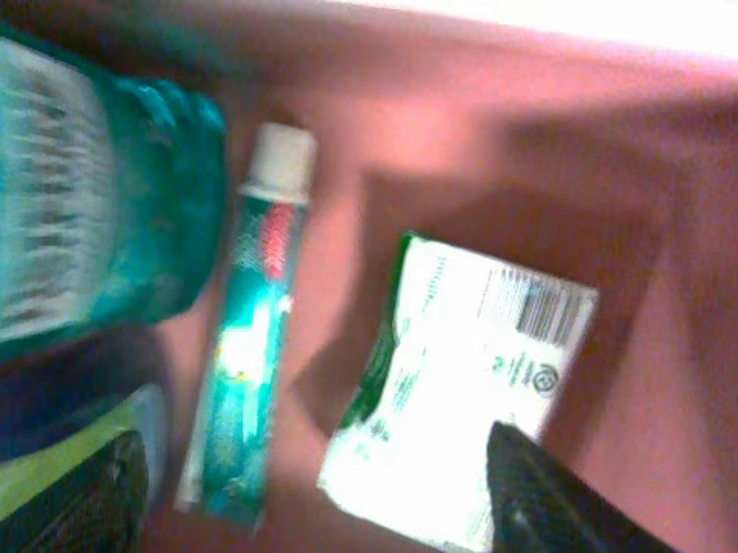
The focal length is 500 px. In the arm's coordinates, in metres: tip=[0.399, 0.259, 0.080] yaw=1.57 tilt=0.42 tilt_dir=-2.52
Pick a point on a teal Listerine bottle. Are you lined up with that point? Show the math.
Teal Listerine bottle: pixel (17, 169)
Going straight down, the gripper lands at: (360, 353)
Error right in the picture: about -0.049 m
Error up in the picture: about 0.054 m
Picture right, in the arm's axes = (cos(yaw), sin(yaw)) = (cos(1.57), sin(1.57)) = (0.001, 1.000)
Picture up, in the arm's axes = (-sin(yaw), cos(yaw)) = (-1.000, 0.001)
Move = error right * picture right + error up * picture up = -0.049 * (0.001, 1.000) + 0.054 * (-1.000, 0.001) = (-0.054, -0.049) m
Target = tip + move = (0.399, 0.259) + (-0.054, -0.049) = (0.345, 0.210) m
Distance to move = sqrt((-0.054)^2 + (-0.049)^2) = 0.073 m
Lined up (within 0.02 m)? 0.073 >= 0.02, so no
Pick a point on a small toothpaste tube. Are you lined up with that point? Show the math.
Small toothpaste tube: pixel (222, 478)
Going straight down, the gripper lands at: (360, 353)
Error right in the picture: about -0.050 m
Error up in the picture: about -0.050 m
Picture right, in the arm's axes = (cos(yaw), sin(yaw)) = (cos(1.57), sin(1.57)) = (0.001, 1.000)
Picture up, in the arm's axes = (-sin(yaw), cos(yaw)) = (-1.000, 0.001)
Move = error right * picture right + error up * picture up = -0.050 * (0.001, 1.000) + (-0.050) * (-1.000, 0.001) = (0.050, -0.050) m
Target = tip + move = (0.399, 0.259) + (0.050, -0.050) = (0.449, 0.209) m
Distance to move = sqrt(0.050^2 + (-0.050)^2) = 0.071 m
Lined up (within 0.02 m)? 0.071 >= 0.02, so no
